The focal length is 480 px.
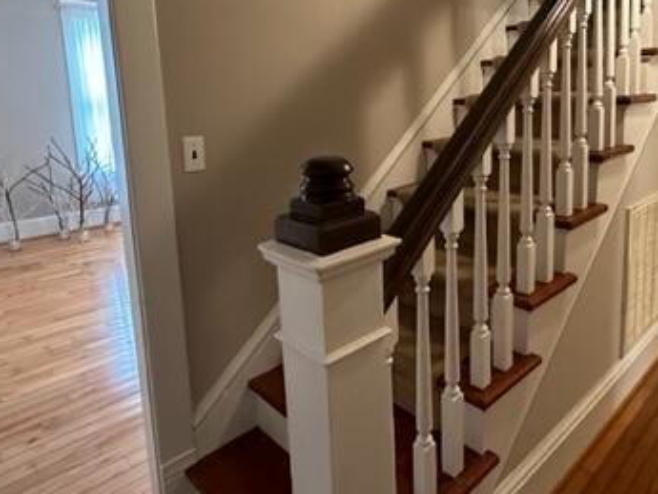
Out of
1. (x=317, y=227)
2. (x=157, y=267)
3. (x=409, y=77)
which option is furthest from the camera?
(x=409, y=77)

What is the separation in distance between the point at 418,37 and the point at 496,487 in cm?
177

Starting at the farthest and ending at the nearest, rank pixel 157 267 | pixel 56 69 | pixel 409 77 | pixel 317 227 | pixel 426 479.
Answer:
pixel 56 69
pixel 409 77
pixel 157 267
pixel 426 479
pixel 317 227

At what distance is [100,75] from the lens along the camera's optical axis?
214 inches

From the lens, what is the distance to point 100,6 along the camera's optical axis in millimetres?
1357

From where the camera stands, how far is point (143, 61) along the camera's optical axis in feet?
4.55

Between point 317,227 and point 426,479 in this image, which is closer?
point 317,227

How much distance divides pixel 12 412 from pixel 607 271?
261 cm

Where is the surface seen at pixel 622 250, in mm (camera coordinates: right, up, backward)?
(1190, -14, -1800)

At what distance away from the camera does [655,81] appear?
5.76 feet

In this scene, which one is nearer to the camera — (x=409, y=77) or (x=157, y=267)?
(x=157, y=267)

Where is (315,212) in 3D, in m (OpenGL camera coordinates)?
(-0.02, 0.07, -0.87)

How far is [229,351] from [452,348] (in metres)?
0.87

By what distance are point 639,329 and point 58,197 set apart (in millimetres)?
5397

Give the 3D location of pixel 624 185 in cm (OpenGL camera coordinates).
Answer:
(114, 23, -168)

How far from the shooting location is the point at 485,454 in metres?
1.37

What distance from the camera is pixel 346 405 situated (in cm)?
97

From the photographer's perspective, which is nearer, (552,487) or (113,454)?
(552,487)

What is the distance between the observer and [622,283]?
1.86m

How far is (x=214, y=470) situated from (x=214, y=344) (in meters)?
0.39

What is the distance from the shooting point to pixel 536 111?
1.87m

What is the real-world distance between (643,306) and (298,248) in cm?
190

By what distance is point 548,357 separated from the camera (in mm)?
1496
